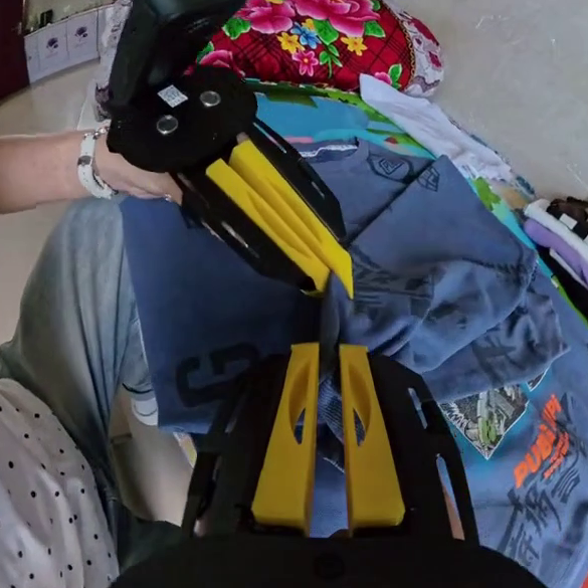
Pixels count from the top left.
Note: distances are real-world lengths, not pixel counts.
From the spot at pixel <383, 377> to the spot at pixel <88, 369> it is 15 in.
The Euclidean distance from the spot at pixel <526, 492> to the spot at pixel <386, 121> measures 26 in.
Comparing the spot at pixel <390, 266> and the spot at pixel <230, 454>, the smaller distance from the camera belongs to the spot at pixel <230, 454>.
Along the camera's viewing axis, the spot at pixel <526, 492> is 6 in out.
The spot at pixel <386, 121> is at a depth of 21 in.
